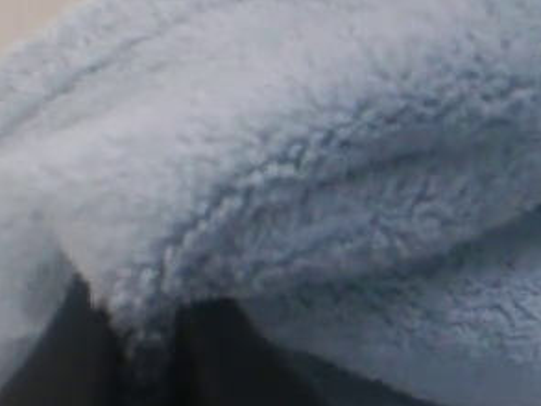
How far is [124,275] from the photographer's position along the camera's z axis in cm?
10.3

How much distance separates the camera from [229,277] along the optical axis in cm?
10.9

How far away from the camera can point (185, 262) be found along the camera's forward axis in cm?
10.5

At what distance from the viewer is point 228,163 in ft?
0.35

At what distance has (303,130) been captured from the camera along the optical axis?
0.11m

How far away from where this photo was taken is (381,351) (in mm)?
130

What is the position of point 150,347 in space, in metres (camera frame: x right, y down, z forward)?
(-0.014, 0.017, 0.105)

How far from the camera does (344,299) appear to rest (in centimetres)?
12.8

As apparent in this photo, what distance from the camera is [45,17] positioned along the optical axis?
14.96 inches

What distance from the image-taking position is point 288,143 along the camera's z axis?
0.11 m
